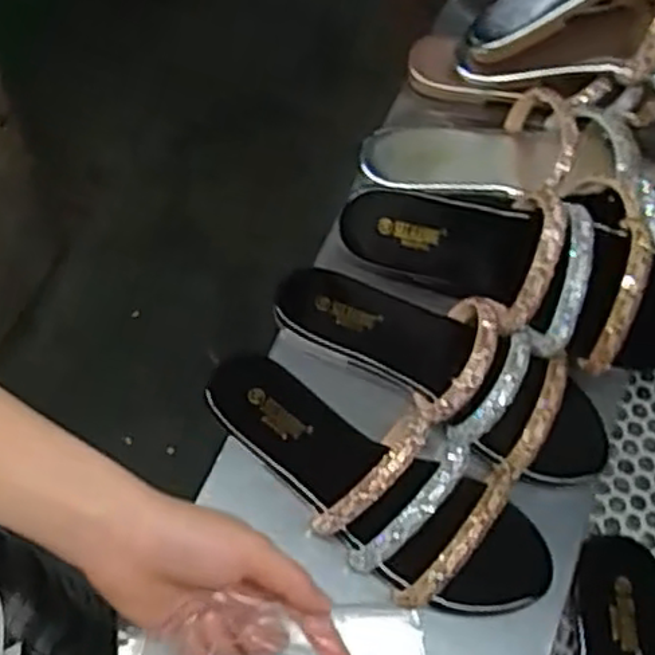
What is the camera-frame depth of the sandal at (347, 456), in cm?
53.6
